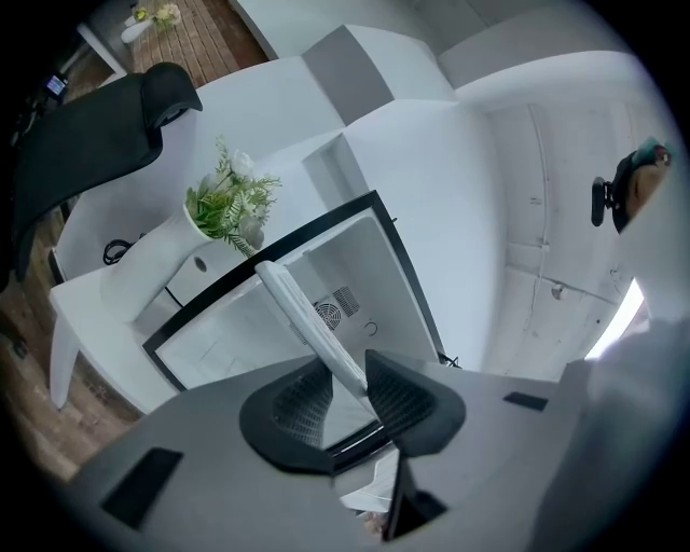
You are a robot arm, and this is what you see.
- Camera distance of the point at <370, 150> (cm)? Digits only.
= 56.4
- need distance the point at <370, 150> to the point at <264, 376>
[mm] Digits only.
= 756
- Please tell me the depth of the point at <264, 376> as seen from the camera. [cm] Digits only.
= 7.1
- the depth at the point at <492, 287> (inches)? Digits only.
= 54.4
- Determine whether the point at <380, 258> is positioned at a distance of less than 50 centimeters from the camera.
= Yes.
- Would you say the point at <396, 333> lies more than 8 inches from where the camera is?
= Yes.
